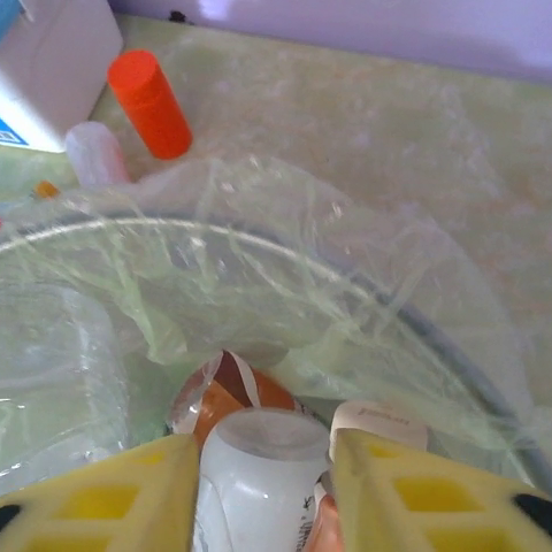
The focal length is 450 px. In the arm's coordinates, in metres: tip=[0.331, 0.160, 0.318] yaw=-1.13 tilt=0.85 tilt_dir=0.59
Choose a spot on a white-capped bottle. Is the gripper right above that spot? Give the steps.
White-capped bottle: at (260, 466)
Where the gripper would land: (308, 459)
Offset right in the picture ≈ -0.020 m
Offset up in the picture ≈ -0.002 m
Picture right, in the arm's axes = (cos(yaw), sin(yaw)) = (cos(-1.13), sin(-1.13)) = (0.427, -0.904)
Picture up, in the arm's axes = (-sin(yaw), cos(yaw)) = (0.904, 0.427)
Move = offset right × picture right + offset up × picture up = -0.020 × (0.427, -0.904) + (-0.002) × (0.904, 0.427) = (-0.010, 0.017) m
Target = tip + move = (0.331, 0.160) + (-0.010, 0.017) = (0.321, 0.177) m
Distance to move = √((-0.010)² + 0.017²) = 0.01972 m
Lined up (within 0.02 m)? 0.01972 < 0.02, so yes
